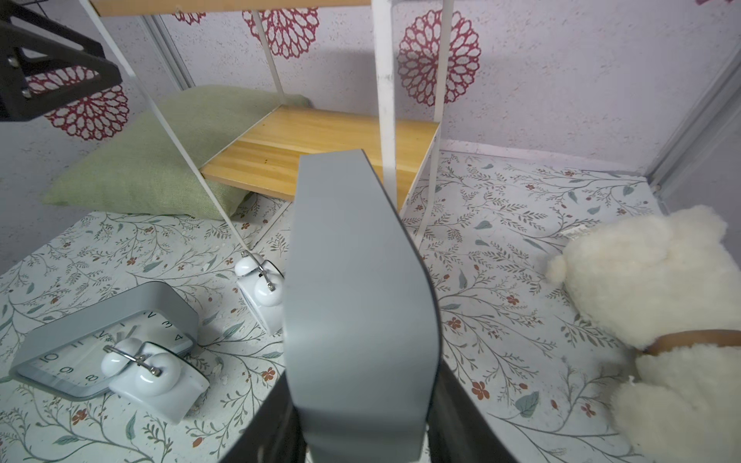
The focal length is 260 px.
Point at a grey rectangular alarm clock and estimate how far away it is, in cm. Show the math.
Position in the image: (356, 299)
Edges: (283, 307), (436, 305)
Span in pixels = sqrt((436 - 283)**2 + (307 - 305)**2) = 153 px
True span ~ 4.1 cm
Distance from the camera = focal length * true span / span in pixels = 260 * 4.1 / 153 = 7.0 cm
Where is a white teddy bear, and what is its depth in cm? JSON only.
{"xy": [662, 299], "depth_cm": 26.2}
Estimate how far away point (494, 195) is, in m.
0.503
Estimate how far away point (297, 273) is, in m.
0.077
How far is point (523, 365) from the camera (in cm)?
31.3
